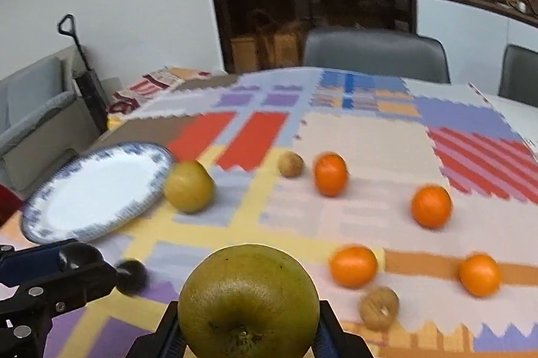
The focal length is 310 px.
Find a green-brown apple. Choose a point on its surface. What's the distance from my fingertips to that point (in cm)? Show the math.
Where the fingertips would meet: pixel (251, 310), depth ≈ 12.9 cm
Green-brown apple: pixel (249, 311), depth ≈ 9.2 cm
Forward = object depth − fingertip depth = 9.2 − 12.9 = -3.7 cm
Right of the fingertips ≈ -0.1 cm
Down from the fingertips ≈ -1.0 cm
Distance = √(forward² + right² + down²) = √((-3.7)² + (-0.1)² + (-1.0)²) = 3.8 cm
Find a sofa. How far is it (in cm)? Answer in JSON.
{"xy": [28, 116], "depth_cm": 143.9}
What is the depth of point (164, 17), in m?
1.43
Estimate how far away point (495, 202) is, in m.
0.26
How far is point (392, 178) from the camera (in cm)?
30.5
